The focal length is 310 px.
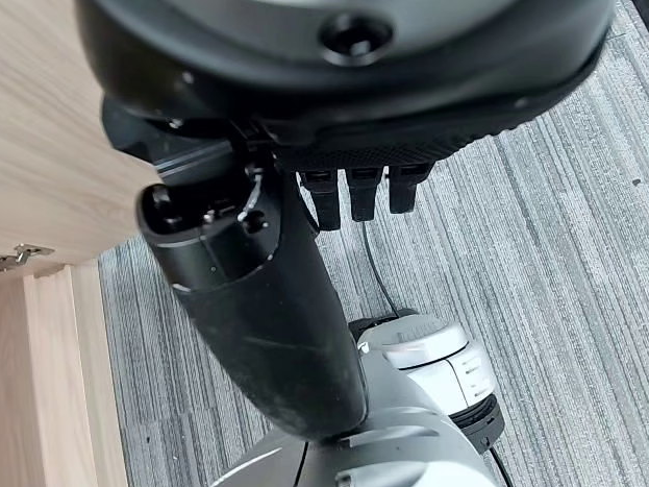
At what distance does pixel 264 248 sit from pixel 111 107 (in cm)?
3.7

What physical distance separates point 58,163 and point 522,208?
0.679 meters

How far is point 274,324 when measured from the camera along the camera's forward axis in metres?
0.076

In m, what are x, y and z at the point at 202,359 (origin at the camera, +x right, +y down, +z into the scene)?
(-0.232, 0.220, 0.594)

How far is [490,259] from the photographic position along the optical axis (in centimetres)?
54.6

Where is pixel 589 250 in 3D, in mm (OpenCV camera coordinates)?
(435, 12, 524)

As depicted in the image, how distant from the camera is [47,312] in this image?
1.870ft

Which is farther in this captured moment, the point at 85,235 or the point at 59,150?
the point at 85,235

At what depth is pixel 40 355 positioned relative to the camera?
22.00 inches

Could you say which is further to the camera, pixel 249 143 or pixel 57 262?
pixel 57 262

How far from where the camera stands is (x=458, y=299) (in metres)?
0.543

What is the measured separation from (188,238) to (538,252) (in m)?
0.611

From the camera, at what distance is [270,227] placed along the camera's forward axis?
6.7 centimetres

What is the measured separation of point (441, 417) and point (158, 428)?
0.628 m

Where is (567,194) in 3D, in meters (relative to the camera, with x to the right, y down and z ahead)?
(0.411, -0.083, 0.543)

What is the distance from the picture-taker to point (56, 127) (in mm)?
334

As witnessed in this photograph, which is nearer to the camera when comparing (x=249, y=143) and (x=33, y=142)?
(x=249, y=143)

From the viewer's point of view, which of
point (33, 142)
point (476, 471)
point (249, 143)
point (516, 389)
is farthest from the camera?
point (516, 389)

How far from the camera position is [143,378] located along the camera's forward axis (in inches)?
23.85

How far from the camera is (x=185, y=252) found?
6.2 cm

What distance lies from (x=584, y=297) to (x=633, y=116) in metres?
0.325

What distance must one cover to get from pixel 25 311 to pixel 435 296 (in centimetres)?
74.5

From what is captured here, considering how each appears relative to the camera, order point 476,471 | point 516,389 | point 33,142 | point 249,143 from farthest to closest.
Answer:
point 516,389 > point 33,142 > point 476,471 > point 249,143
